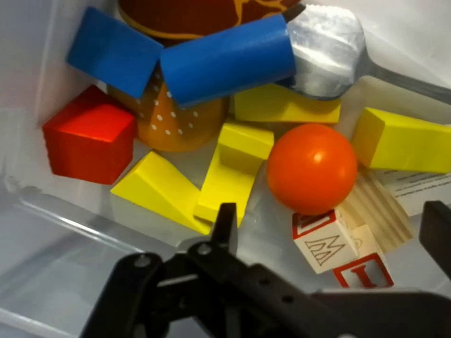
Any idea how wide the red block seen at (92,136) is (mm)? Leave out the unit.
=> 44
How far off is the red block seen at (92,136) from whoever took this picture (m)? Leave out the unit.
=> 0.169
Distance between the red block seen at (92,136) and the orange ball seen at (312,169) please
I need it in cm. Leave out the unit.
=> 11.1
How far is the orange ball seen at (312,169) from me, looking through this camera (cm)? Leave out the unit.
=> 18.0
